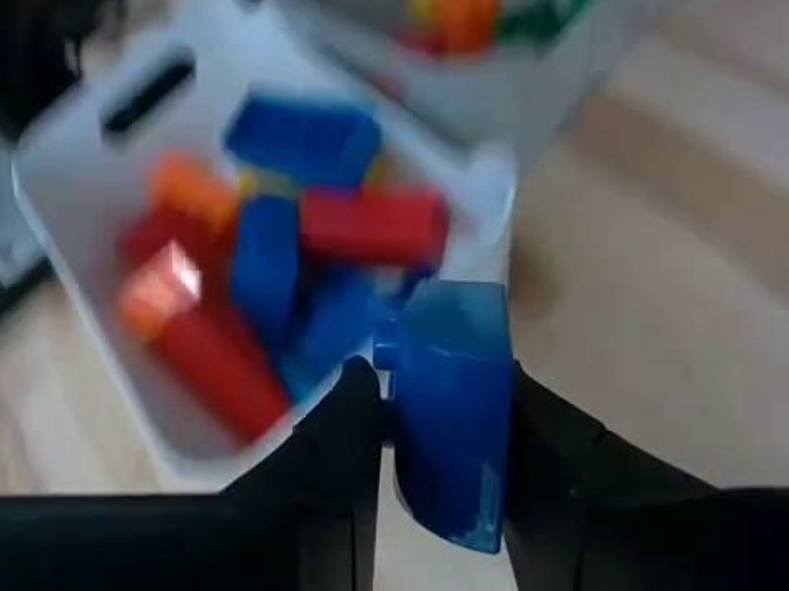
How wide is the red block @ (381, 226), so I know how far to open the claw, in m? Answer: 0.033
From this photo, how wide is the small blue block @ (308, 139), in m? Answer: 0.037
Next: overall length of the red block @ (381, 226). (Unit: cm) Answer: 6.2
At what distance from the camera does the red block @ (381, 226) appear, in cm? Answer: 22.7
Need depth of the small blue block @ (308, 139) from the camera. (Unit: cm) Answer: 22.7
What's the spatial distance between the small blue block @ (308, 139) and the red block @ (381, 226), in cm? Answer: 4.8
